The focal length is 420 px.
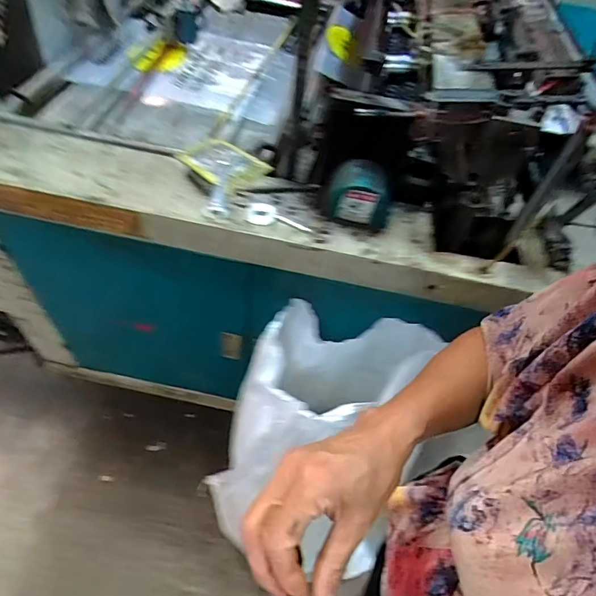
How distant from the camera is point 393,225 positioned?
0.772 metres

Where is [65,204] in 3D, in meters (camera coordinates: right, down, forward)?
(-0.401, -0.162, 0.731)

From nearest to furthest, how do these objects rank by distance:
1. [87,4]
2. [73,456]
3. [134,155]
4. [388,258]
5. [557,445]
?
[557,445], [388,258], [134,155], [87,4], [73,456]

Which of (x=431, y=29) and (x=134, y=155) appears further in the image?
(x=134, y=155)

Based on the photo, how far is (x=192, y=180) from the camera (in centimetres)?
78.2

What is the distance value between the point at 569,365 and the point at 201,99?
1.054 metres

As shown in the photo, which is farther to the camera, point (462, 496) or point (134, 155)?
point (134, 155)

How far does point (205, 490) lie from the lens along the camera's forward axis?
129.6 cm

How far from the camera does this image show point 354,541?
27.6 centimetres

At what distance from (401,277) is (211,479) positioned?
95.3 centimetres

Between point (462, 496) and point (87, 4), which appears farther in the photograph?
point (87, 4)

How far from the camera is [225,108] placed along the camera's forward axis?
1.063m

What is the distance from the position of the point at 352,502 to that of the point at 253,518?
6.6cm

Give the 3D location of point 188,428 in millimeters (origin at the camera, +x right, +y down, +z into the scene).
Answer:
(-371, 442, 1431)

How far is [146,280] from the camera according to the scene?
874 millimetres

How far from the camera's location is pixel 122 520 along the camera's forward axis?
4.035 ft

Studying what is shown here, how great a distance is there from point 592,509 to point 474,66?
25.70 inches

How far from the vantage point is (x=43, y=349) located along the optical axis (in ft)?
4.039

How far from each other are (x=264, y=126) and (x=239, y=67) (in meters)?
0.289

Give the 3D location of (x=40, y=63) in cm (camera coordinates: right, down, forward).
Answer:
(-61.5, -56.1, 101.2)

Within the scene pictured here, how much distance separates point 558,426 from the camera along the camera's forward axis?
0.897 feet

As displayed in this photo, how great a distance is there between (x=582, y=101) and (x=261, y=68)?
87.3cm

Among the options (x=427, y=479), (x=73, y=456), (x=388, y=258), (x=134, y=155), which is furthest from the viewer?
(x=73, y=456)
